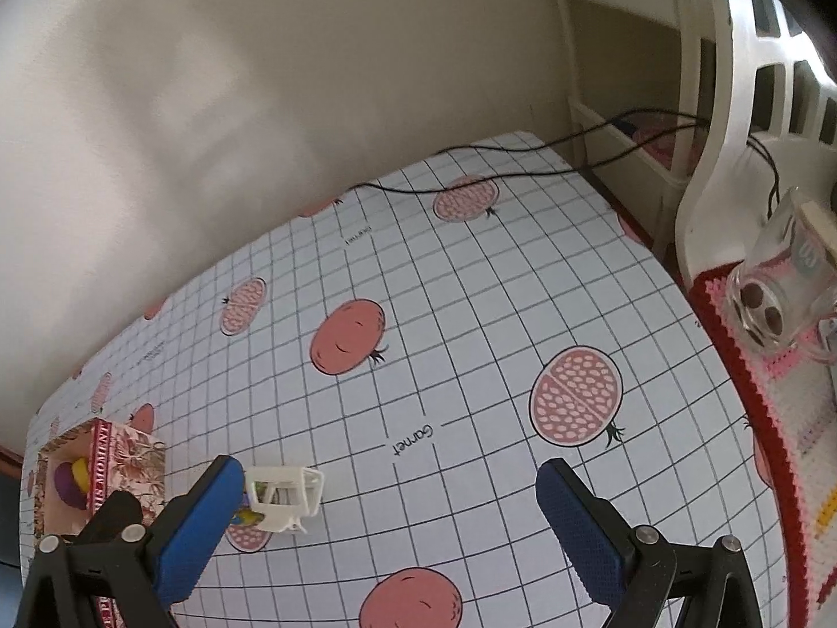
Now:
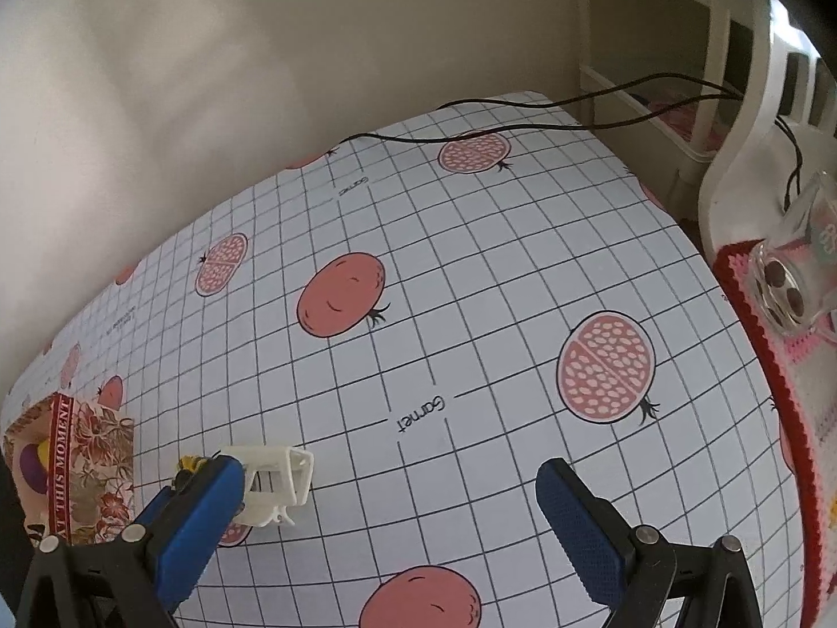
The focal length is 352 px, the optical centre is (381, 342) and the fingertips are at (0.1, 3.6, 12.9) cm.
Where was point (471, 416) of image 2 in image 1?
[454, 441]
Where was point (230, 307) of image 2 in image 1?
[251, 346]
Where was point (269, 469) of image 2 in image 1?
[286, 486]
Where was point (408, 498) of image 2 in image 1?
[401, 510]
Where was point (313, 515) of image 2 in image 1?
[322, 525]
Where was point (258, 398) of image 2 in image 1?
[277, 427]
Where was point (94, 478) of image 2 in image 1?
[130, 493]
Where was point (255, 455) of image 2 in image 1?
[274, 474]
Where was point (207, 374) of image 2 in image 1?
[233, 405]
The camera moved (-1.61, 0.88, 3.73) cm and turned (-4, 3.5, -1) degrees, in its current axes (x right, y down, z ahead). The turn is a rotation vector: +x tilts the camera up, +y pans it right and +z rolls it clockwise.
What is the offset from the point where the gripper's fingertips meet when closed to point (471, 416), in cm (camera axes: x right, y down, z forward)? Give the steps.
In image 1: (454, 441)
Lens distortion: small
With the camera's turn undone = (454, 441) rotated by (4, -3.5, 1) degrees = (429, 415)
Parallax in x = 429 - 471 = -42 px
Pixels from centre = 429 - 381 = 48 px
Depth = (focal length × move right - pixels from centre × move ahead) / parallax = (352 × (-1.61) - 48 × 3.73) / (-42) = (-566.72 - 179.04) / (-42) = -745.76 / (-42) = 17.8 cm
Right of the camera ≈ 4.7 cm
Down from the camera ≈ 3.9 cm
Offset = (right, down, depth) - fingertips = (4.7, 3.9, 17.8) - (0.1, 3.6, 12.9) = (4.6, 0.3, 4.9) cm
Between the fingers? no
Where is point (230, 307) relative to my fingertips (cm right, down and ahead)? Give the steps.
In image 1: (251, 346)
Lens distortion: too large to triangulate
Estimated depth ≈ 27.4 cm
Right of the camera ≈ -12.7 cm
Down from the camera ≈ -2.8 cm
Offset = (right, down, depth) - fingertips = (-12.7, -2.8, 27.4) - (0.1, 3.6, 12.9) = (-12.8, -6.4, 14.5) cm
Between the fingers? no
